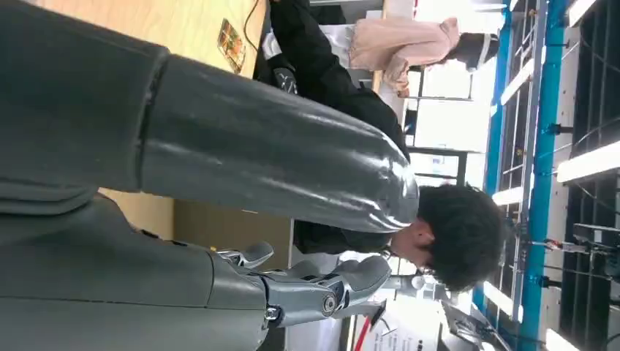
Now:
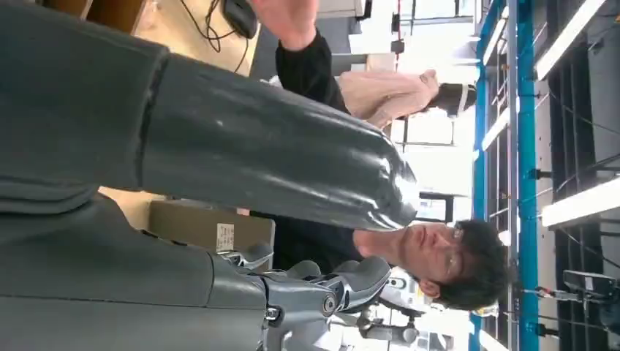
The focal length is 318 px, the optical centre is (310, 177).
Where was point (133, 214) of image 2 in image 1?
hidden
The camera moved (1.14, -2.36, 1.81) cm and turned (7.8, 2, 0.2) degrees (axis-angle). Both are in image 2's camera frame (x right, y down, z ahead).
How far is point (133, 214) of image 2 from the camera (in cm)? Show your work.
Same point in image 1: hidden, so can't triangulate
Depth ≈ 43.9 cm
